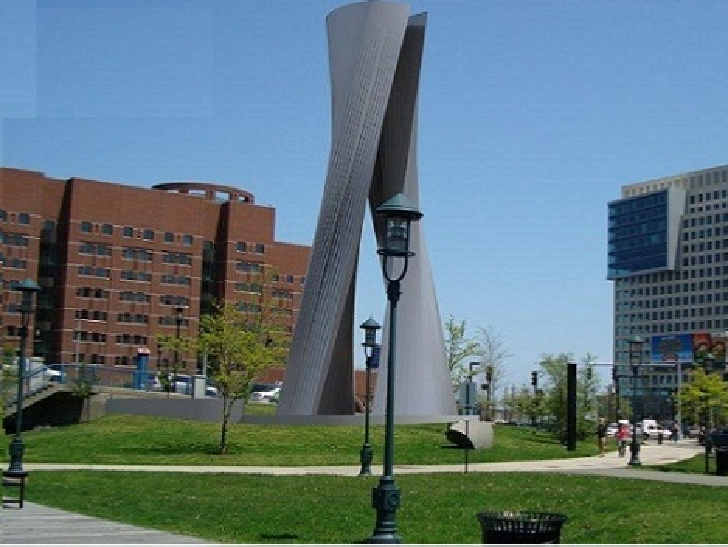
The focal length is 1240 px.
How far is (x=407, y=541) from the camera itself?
37.0ft

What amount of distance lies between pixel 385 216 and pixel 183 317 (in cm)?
5489

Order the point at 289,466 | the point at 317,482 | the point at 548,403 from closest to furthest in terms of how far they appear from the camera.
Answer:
1. the point at 317,482
2. the point at 289,466
3. the point at 548,403

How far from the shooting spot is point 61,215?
49621 millimetres

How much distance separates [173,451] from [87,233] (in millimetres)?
29511

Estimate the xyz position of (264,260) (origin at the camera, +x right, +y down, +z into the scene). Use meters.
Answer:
(-5.80, -0.77, 72.35)

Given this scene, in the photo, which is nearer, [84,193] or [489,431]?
[489,431]

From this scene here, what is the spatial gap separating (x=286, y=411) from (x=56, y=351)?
57.4 feet

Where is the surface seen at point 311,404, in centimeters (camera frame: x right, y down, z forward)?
(-116, 288, 2730)

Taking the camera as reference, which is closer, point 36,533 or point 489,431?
point 36,533

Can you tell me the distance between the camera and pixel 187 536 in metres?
10.8

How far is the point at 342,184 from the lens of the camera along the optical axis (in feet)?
88.1

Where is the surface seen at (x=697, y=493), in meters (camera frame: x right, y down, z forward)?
(4.08, 2.68, 15.26)

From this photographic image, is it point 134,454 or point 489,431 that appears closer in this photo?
point 134,454

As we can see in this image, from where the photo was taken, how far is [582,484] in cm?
1708

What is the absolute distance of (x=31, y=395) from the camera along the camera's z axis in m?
19.6

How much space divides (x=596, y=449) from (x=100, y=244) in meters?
30.5

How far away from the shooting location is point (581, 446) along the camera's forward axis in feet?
105

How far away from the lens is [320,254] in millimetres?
26879

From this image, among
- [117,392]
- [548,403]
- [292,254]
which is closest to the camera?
[117,392]

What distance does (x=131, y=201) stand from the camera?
60.3 m

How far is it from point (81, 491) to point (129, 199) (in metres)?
46.4

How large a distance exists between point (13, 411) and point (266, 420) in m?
14.0
